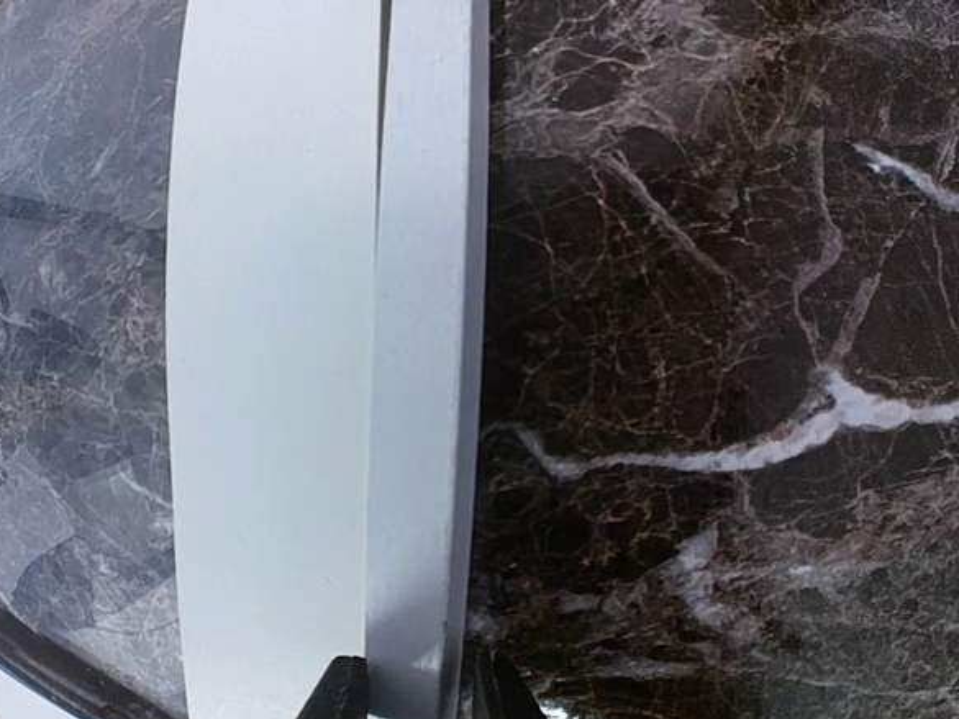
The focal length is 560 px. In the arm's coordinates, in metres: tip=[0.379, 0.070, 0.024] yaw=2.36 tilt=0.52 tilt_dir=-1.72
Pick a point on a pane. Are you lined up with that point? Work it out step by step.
Pane: at (43, 102)
Going straight down, the gripper lands at: (421, 679)
Gap right in the image ≈ -0.137 m
Gap up in the image ≈ 0.150 m
Image right, in the arm's axes = (cos(yaw), sin(yaw)) = (cos(2.36), sin(2.36)) = (-0.710, 0.704)
Image up, in the arm's axes = (-sin(yaw), cos(yaw)) = (-0.704, -0.710)
Move = gap right × image right + gap up × image up = -0.137 × (-0.710, 0.704) + 0.150 × (-0.704, -0.710) = (-0.008, -0.203) m
Goal = tip + move = (0.379, 0.070) + (-0.008, -0.203) = (0.371, -0.133) m
Length of the move = √((-0.008)² + (-0.203)²) = 0.203 m
Lined up (within 0.02 m)? 0.203 ≥ 0.02, so no
